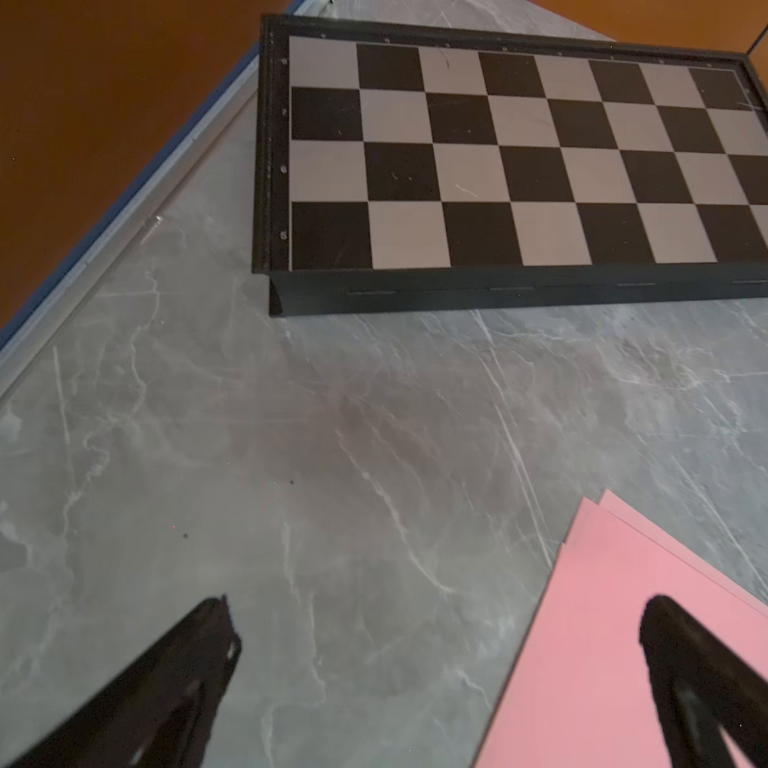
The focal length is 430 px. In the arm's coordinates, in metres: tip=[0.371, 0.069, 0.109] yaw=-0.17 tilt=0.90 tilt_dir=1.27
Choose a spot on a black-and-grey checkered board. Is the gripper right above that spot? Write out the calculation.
Black-and-grey checkered board: pixel (463, 158)
Going straight down, the gripper lands at: (403, 602)
Offset right in the picture ≈ 0.021 m
Offset up in the picture ≈ 0.194 m
Picture right, in the arm's axes = (cos(yaw), sin(yaw)) = (cos(-0.17), sin(-0.17)) = (0.986, -0.169)
Picture up, in the arm's axes = (-sin(yaw), cos(yaw)) = (0.169, 0.986)
Move = offset right * picture right + offset up * picture up = 0.021 * (0.986, -0.169) + 0.194 * (0.169, 0.986) = (0.053, 0.188) m
New position = tip + move = (0.371, 0.069) + (0.053, 0.188) = (0.424, 0.257) m
Length of the move = sqrt(0.053^2 + 0.188^2) = 0.195 m
Lined up (within 0.02 m)? 0.195 >= 0.02, so no
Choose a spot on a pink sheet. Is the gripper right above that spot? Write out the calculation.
Pink sheet: pixel (575, 715)
Going straight down, the gripper lands at: (403, 602)
Offset right in the picture ≈ 0.071 m
Offset up in the picture ≈ -0.040 m
Picture right, in the arm's axes = (cos(yaw), sin(yaw)) = (cos(-0.17), sin(-0.17)) = (0.986, -0.169)
Picture up, in the arm's axes = (-sin(yaw), cos(yaw)) = (0.169, 0.986)
Move = offset right * picture right + offset up * picture up = 0.071 * (0.986, -0.169) + (-0.040) * (0.169, 0.986) = (0.063, -0.051) m
New position = tip + move = (0.371, 0.069) + (0.063, -0.051) = (0.434, 0.018) m
Length of the move = sqrt(0.063^2 + (-0.051)^2) = 0.081 m
Lined up (within 0.02 m)? 0.081 >= 0.02, so no
